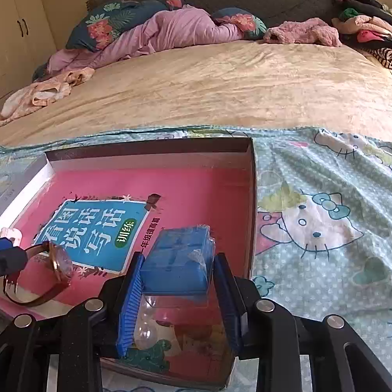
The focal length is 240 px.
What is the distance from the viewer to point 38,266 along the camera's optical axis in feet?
0.637

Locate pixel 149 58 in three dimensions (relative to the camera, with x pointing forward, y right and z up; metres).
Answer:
(1.038, -0.219, 0.679)

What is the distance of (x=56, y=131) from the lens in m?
0.475

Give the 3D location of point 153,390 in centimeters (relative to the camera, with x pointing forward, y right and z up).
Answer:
(11.2, -2.4, -12.2)

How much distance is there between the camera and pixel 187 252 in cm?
11.6

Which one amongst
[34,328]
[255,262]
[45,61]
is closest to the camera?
[34,328]

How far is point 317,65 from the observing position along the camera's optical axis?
0.637m

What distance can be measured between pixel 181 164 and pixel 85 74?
0.997m

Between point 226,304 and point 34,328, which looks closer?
point 34,328

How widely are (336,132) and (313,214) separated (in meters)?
0.179

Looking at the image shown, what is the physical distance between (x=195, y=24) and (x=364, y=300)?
1.411m

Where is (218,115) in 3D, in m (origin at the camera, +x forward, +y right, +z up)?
(0.388, 0.039, 0.135)

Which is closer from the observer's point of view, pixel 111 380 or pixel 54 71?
pixel 111 380

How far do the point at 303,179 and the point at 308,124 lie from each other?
0.150m

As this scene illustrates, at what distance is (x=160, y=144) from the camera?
10.80 inches

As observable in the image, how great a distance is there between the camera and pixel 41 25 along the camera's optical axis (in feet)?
5.921

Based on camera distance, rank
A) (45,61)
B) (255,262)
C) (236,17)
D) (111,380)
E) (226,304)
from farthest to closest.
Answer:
(45,61) > (236,17) > (255,262) > (111,380) > (226,304)

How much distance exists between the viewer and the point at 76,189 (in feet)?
0.936

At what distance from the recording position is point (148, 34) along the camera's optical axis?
1.136m

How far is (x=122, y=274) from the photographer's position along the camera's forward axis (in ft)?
0.599

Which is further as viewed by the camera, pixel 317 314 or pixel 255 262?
pixel 255 262

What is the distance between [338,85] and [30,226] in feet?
2.240

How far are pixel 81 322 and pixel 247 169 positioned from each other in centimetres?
22.4
